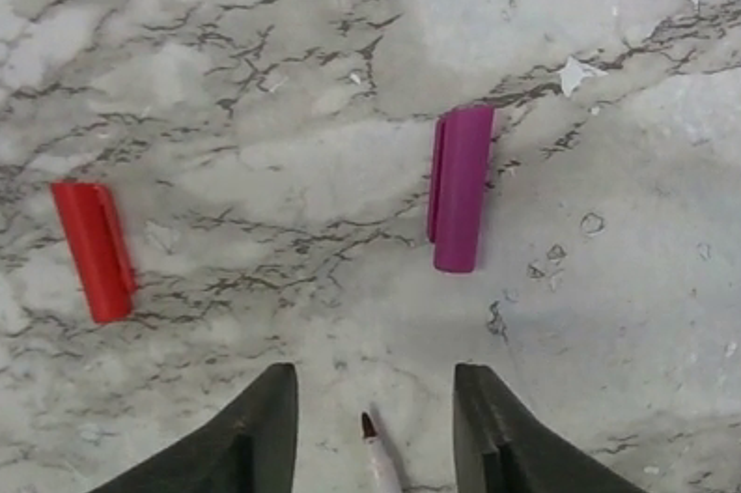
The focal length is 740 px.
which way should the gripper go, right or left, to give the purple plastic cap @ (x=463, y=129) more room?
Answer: Left.
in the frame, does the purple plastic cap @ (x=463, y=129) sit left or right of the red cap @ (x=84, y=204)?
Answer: Right.
